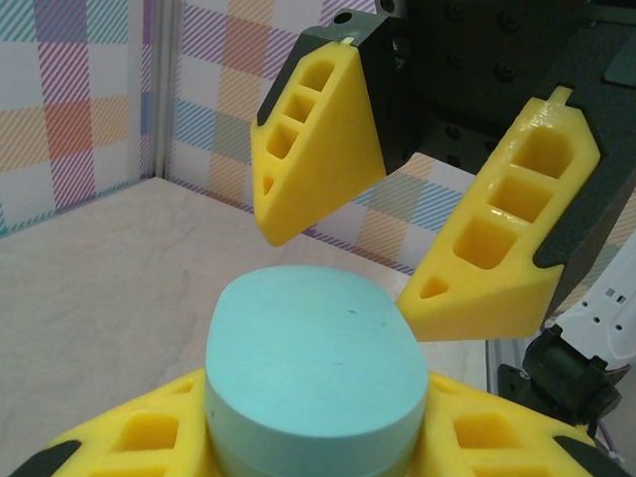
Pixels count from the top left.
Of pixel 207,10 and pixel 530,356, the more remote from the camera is pixel 207,10.
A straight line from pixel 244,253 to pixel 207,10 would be 18.1 in long.
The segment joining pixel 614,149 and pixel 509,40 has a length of 2.0 in.
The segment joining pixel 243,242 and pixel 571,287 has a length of 25.6 in.
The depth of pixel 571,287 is 3.7 in.
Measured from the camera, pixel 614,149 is 3.1 in away.
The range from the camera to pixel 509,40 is 4.4 in.
